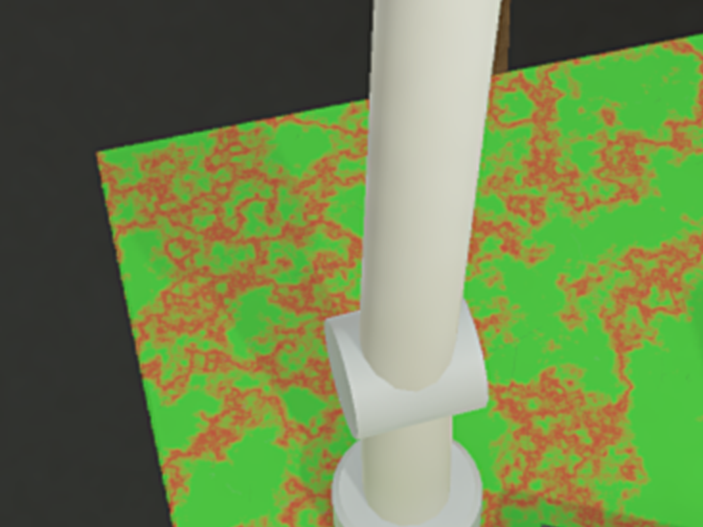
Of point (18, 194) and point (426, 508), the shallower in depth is point (426, 508).
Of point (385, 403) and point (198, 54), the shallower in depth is point (385, 403).
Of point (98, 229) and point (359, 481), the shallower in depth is point (359, 481).
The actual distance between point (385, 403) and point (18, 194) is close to 1.46 m.
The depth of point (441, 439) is 1.42 m.
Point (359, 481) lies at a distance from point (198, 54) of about 1.41 m.
